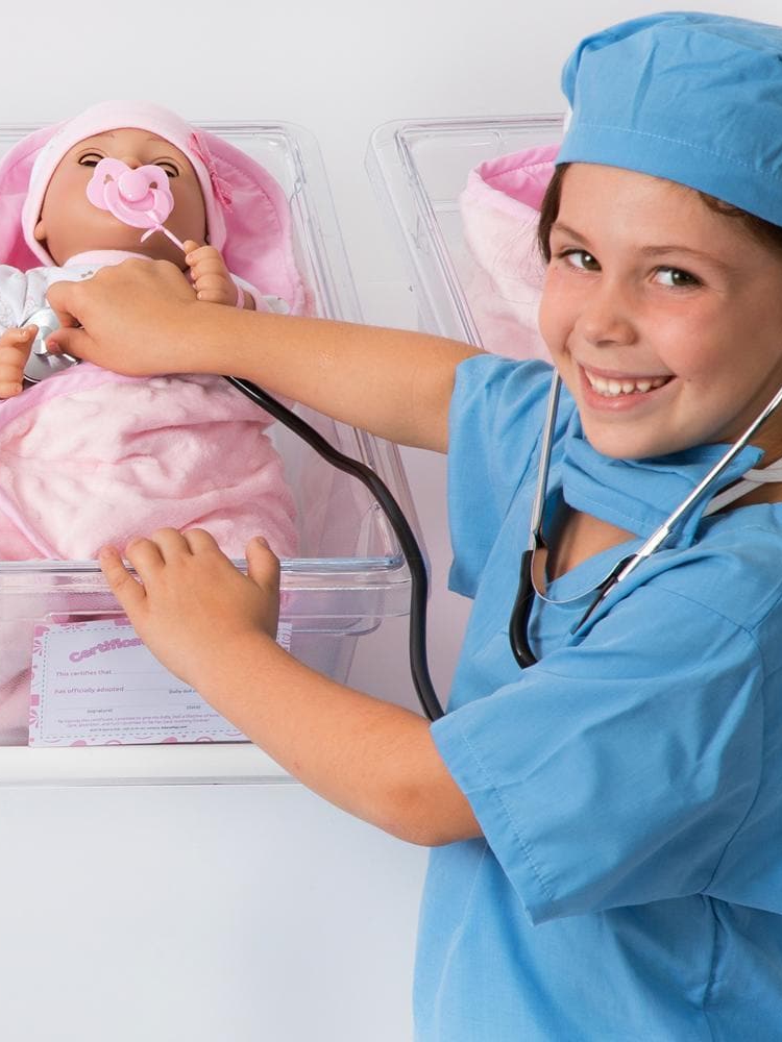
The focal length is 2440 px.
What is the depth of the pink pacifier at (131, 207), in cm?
144.7
